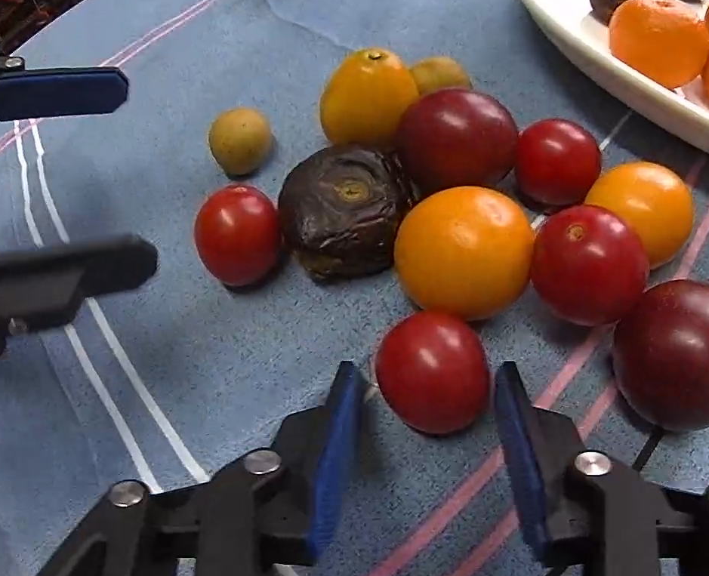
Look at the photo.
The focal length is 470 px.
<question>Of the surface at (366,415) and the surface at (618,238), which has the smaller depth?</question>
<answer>The surface at (618,238)</answer>
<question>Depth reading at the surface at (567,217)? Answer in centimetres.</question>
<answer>10.2 centimeters</answer>
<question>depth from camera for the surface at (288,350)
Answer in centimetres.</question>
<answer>13.9 centimeters</answer>
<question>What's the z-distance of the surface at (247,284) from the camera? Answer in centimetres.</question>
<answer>14.5 centimeters</answer>
